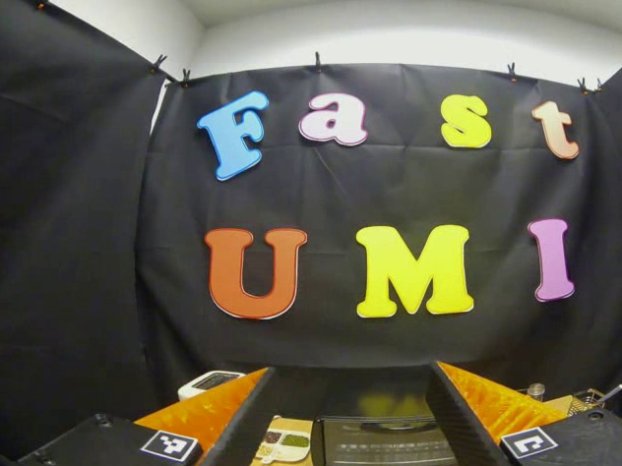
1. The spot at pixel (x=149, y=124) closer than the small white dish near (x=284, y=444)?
No.
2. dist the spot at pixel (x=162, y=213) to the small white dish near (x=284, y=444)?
764 mm.
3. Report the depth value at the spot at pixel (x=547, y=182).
766 mm.
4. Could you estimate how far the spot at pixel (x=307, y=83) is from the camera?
991 mm.
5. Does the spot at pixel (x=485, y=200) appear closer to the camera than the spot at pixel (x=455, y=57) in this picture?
Yes.
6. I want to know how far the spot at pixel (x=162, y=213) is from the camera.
860 mm.
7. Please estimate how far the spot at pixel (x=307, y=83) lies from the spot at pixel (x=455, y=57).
622 mm.
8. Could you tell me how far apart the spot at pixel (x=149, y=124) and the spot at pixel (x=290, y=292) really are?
749 mm.
